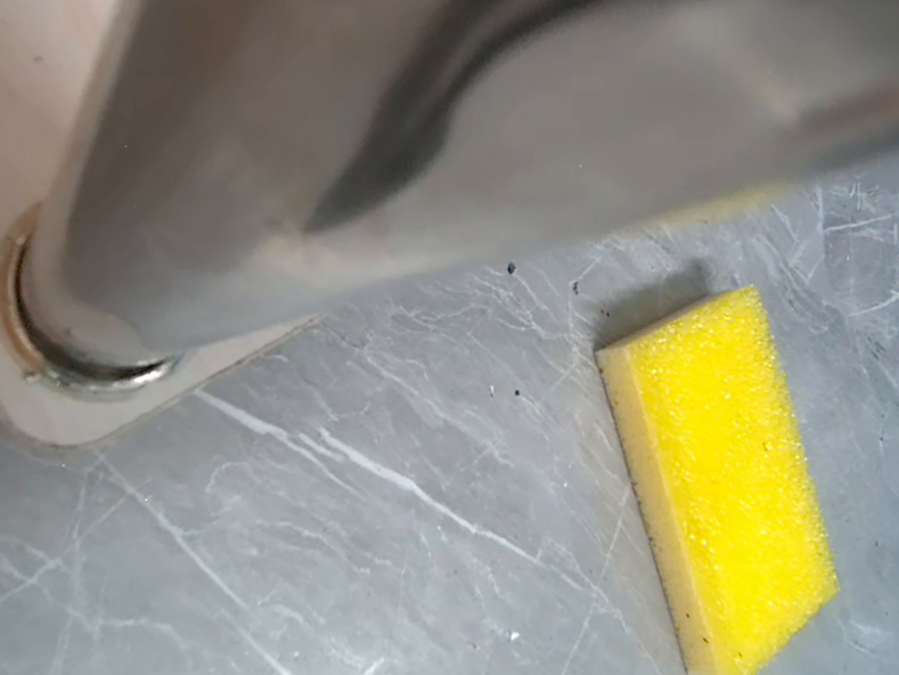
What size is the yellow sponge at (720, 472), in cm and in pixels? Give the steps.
Real size ≈ 12.1 cm
Edge pixels: (676, 316), (773, 655)
Size in pixels = sqrt((773 - 676)^2 + (655 - 316)^2) = 353 px
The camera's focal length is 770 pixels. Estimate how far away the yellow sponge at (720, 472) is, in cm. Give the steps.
Distance = focal length * real size / size in pixels = 770 * 12.1 / 353 = 26.4 cm
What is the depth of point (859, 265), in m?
0.374
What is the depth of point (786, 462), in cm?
29.7
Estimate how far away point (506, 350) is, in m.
0.251
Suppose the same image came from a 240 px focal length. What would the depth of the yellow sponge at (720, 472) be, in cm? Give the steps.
Distance = focal length * real size / size in pixels = 240 * 12.1 / 353 = 8.2 cm
